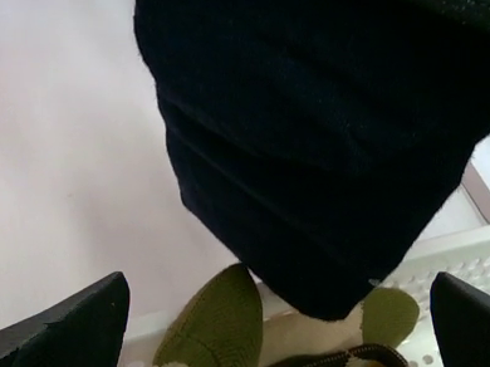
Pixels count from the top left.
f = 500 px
If two balls were rolled at equal speed straight from the camera, one to the olive-toed sock near 220,336 and one to the navy sock near 314,116, which object would be hit later, the olive-toed sock near 220,336 or the navy sock near 314,116?
The olive-toed sock.

A horizontal scan of the image sees the olive-toed sock near 220,336 before the navy sock near 314,116. At which edge, left or right, does the scan finish?
Right.

If a text caption were centered exactly between the navy sock near 314,116 and the olive-toed sock near 220,336, on which side of the caption would the olive-toed sock near 220,336 be: left or right?
Left.

With image rows numbered from the top starting at zero, is the row number of the olive-toed sock near 220,336 larger than that of the navy sock near 314,116?
Yes.

If a photographer sorted just the olive-toed sock near 220,336 and the navy sock near 314,116 into near and far layers, would the olive-toed sock near 220,336 go in the foreground or the background?
The background.

